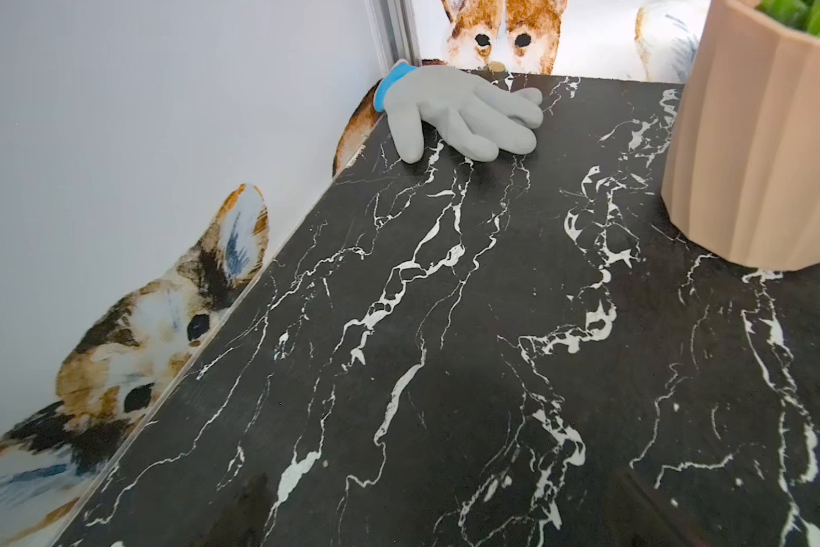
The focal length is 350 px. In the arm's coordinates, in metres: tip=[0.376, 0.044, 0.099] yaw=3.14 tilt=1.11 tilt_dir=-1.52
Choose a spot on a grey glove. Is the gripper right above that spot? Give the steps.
Grey glove: pixel (476, 114)
Going straight down, the gripper lands at: (465, 519)
Offset right in the picture ≈ 0.025 m
Offset up in the picture ≈ 0.280 m
Picture right, in the arm's axes = (cos(yaw), sin(yaw)) = (cos(3.14), sin(3.14)) = (-1.000, 0.002)
Picture up, in the arm's axes = (-sin(yaw), cos(yaw)) = (-0.002, -1.000)
Move = offset right * picture right + offset up * picture up = 0.025 * (-1.000, 0.002) + 0.280 * (-0.002, -1.000) = (-0.026, -0.280) m
Target = tip + move = (0.376, 0.044) + (-0.026, -0.280) = (0.350, -0.236) m
Length of the move = sqrt((-0.026)^2 + (-0.280)^2) = 0.281 m
Lined up (within 0.02 m)? 0.281 >= 0.02, so no
